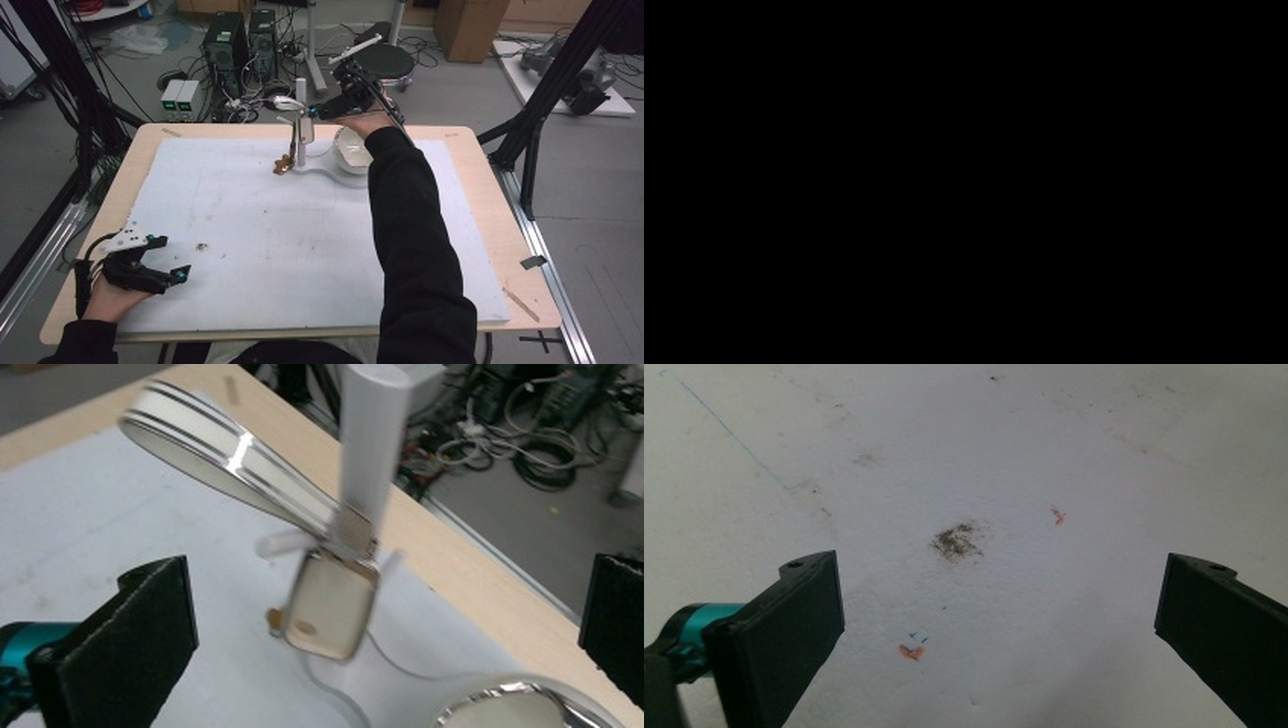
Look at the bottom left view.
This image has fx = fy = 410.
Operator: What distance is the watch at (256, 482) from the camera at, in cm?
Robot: approx. 13.2cm
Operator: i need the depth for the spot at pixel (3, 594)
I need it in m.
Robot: approx. 0.363m
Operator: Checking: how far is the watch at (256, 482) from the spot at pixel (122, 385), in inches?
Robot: approx. 68.3in
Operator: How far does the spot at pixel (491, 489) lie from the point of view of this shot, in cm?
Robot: approx. 131.8cm
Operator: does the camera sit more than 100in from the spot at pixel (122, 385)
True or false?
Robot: false
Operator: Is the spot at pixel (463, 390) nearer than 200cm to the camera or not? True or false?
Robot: true
